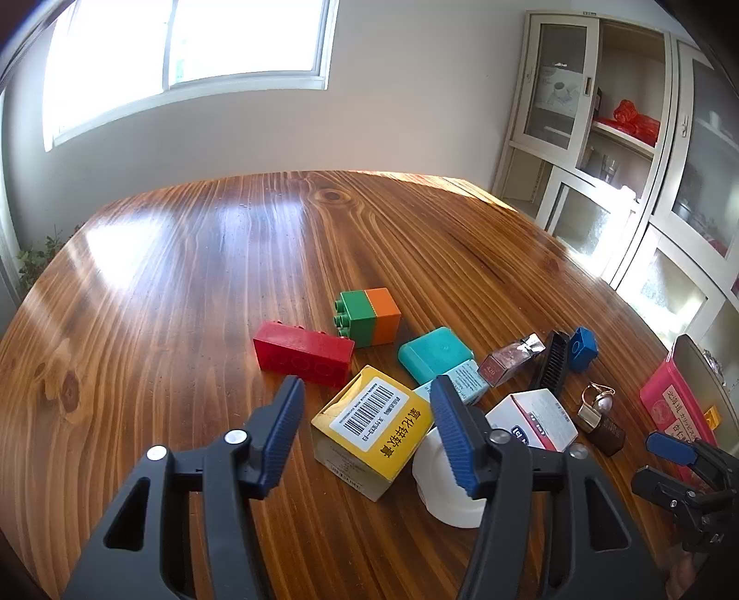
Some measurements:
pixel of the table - (185, 259)
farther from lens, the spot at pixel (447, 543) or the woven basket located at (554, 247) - Not found
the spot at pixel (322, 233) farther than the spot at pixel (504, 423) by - 223 mm
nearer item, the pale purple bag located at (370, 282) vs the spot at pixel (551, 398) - Not in this picture
